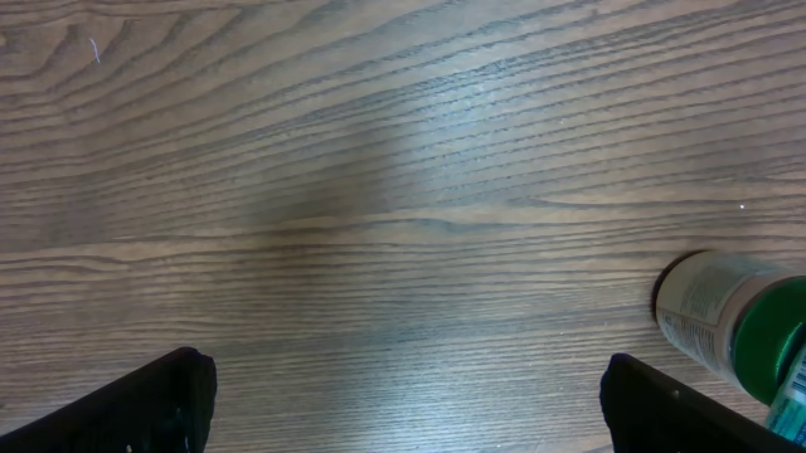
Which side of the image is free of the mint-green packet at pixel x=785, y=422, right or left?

Left.

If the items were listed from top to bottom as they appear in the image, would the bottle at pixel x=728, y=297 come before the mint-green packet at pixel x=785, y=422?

Yes.

